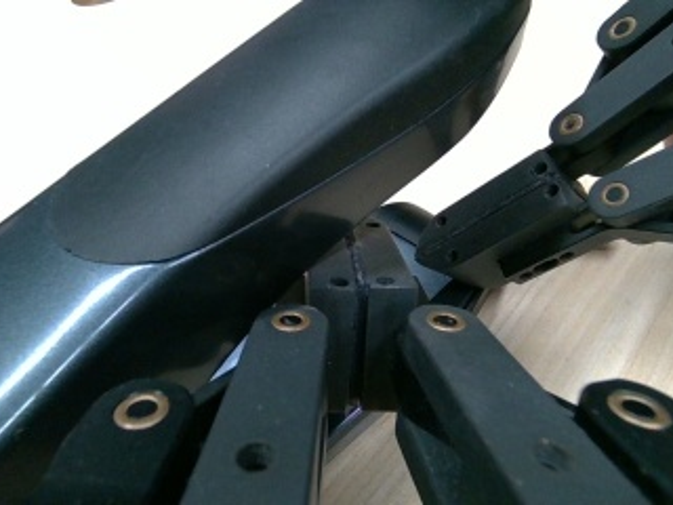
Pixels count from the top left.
Could you estimate how far the spot at 589,297 is from the camera? In centimeters, please. Leave out the unit.
15.0
Could you estimate how far the spot at 392,228 is from the camera? In centimeters, please. Leave out the unit.
15.4
Could you estimate how far the spot at 34,232 is from the camera? In centimeters, please. Leave out the unit.
5.6
Could you estimate how far the spot at 343,453 is from the camera? In centimeters, please. Leave out the unit.
12.2
